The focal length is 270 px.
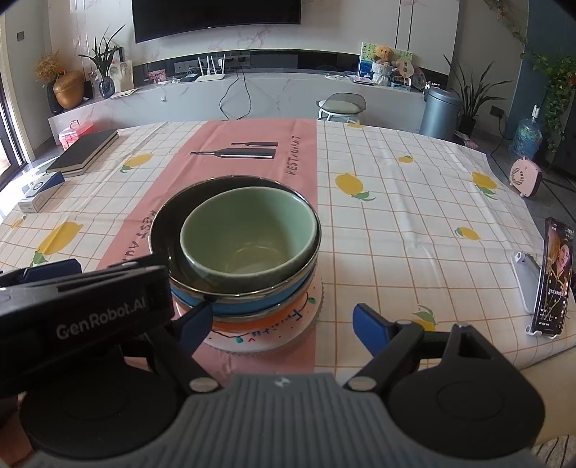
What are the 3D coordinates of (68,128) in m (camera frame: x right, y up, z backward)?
(-1.651, 0.873, -1.436)

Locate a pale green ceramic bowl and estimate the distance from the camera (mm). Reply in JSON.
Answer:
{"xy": [248, 241], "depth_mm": 218}

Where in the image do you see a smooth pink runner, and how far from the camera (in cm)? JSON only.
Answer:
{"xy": [248, 158], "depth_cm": 47.7}

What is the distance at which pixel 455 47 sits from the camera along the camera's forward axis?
1281 mm

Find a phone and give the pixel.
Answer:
[553,281]

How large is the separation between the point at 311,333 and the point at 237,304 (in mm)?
126

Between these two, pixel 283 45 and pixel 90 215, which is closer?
pixel 90 215

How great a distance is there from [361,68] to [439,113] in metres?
0.62

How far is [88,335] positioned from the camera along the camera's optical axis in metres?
0.06

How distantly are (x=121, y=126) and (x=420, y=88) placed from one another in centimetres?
219.0

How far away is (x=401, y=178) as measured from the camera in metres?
0.45

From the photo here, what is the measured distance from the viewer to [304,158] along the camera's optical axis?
0.48 metres

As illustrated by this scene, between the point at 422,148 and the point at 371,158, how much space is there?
178 millimetres

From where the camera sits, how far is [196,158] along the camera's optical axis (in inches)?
18.99

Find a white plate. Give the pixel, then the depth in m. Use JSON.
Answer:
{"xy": [270, 341], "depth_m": 0.213}

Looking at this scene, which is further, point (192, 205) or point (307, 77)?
point (307, 77)

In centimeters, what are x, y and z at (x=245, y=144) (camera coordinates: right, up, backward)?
(-7.8, 19.9, -52.1)

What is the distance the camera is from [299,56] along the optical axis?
1556mm

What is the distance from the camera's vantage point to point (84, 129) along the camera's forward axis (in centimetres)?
148.3

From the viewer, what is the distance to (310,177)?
1.427 feet

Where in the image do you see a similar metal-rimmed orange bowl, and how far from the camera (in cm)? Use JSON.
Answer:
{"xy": [259, 317], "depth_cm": 17.1}

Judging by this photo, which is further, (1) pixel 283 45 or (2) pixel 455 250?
(1) pixel 283 45

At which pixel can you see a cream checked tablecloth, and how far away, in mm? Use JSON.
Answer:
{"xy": [413, 223], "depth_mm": 360}
